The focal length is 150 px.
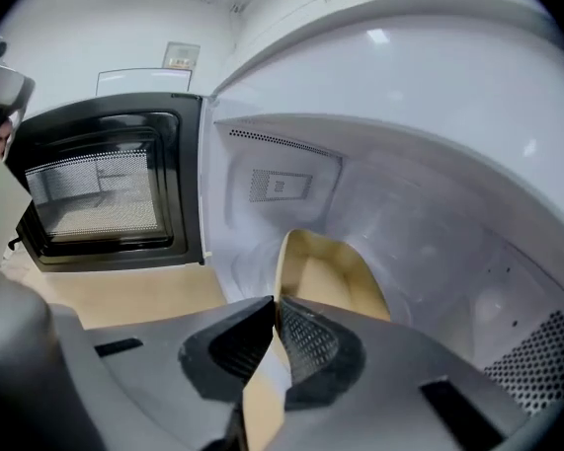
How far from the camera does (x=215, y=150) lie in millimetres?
141

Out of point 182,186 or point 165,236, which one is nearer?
point 182,186

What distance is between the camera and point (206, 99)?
112 millimetres

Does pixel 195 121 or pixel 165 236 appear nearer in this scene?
pixel 195 121

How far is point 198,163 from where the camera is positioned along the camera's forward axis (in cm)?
14.6

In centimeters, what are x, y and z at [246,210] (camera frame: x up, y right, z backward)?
(2.2, -5.3, -21.8)

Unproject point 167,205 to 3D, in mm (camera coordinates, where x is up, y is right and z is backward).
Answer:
(24, -144, -159)

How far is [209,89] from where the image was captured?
106mm

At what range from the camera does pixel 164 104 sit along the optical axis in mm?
96

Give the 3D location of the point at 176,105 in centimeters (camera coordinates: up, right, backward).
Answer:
(11.8, -10.4, -10.3)

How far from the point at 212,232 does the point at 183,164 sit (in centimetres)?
9.8

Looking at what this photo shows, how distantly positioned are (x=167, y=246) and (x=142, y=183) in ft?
0.320

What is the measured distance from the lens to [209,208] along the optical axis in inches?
6.98

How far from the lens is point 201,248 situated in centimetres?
21.1

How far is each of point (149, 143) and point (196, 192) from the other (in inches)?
3.05

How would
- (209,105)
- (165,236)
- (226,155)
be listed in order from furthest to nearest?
(165,236) > (226,155) > (209,105)

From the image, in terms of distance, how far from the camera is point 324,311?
0.279 feet

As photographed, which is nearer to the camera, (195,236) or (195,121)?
(195,121)

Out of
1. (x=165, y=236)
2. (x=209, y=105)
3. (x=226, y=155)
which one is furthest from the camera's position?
(x=165, y=236)

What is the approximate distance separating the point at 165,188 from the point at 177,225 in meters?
0.053

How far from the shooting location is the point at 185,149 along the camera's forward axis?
0.132 m

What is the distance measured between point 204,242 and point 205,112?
0.546ft

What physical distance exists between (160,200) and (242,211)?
0.111 m
